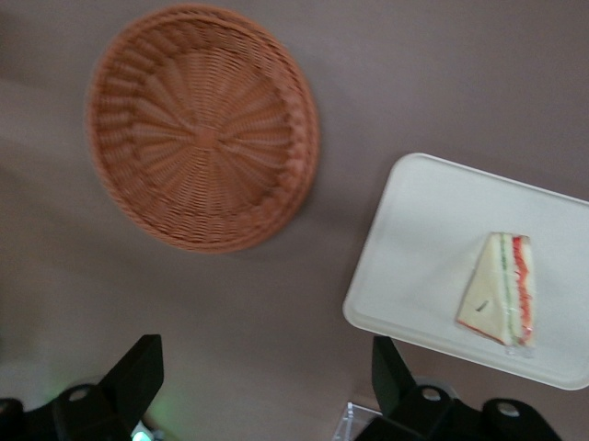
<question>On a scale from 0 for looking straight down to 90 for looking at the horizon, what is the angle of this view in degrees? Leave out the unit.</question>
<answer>17</answer>
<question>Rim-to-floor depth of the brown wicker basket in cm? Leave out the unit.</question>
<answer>4.8</answer>
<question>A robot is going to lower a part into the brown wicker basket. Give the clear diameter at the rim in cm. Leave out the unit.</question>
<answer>26.6</answer>
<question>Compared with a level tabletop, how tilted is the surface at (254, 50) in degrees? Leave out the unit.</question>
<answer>65</answer>
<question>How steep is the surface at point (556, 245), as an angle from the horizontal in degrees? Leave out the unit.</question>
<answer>0</answer>
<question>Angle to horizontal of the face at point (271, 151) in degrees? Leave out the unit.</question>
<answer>5</answer>
